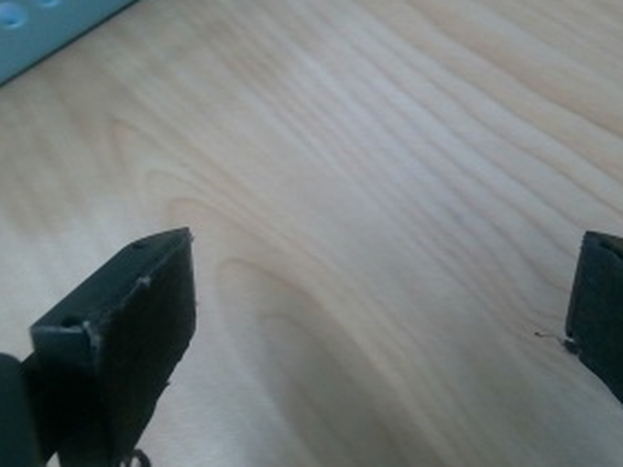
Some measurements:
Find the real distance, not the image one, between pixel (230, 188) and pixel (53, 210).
0.061 m.

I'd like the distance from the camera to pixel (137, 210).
0.157 m.

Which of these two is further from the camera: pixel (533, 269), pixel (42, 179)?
Pixel (42, 179).

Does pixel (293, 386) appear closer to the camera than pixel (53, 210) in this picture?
Yes.

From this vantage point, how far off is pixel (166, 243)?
0.089 m.

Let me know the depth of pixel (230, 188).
0.155 m.

